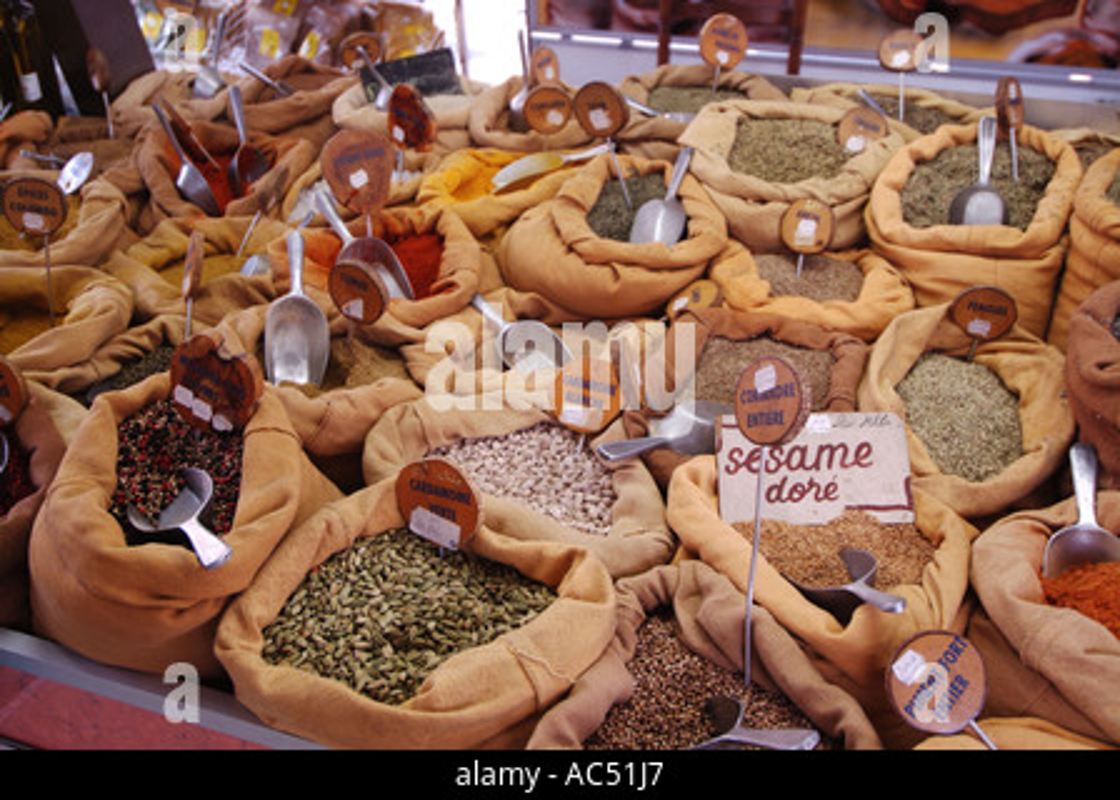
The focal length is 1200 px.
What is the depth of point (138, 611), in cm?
110.7
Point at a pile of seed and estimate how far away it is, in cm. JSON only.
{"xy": [398, 613], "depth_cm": 115.7}
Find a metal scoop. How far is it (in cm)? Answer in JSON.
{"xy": [296, 331], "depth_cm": 157.4}
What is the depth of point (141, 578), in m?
1.089
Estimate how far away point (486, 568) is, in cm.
122.5
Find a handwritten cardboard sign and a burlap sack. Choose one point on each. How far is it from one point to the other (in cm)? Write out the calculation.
Handwritten cardboard sign: pixel (821, 471), depth ~ 134.4 cm
Burlap sack: pixel (461, 681), depth ~ 105.2 cm
Gap in the image plane ~ 41.3 cm
Depth gap = 134.4 - 105.2 = 29.2 cm
Distance = sqrt(gap in the image plane**2 + depth gap**2) = sqrt(41.3**2 + 29.2**2) = 50.6 cm
